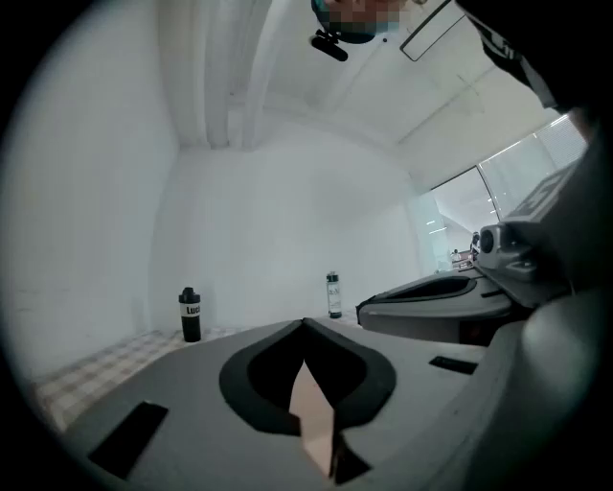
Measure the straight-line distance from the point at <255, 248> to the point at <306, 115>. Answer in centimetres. 182.9
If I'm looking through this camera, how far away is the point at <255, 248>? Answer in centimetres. 76.2
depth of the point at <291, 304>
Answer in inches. 30.0
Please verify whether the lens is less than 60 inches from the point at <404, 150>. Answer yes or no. No.
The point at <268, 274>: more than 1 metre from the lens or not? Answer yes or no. No.
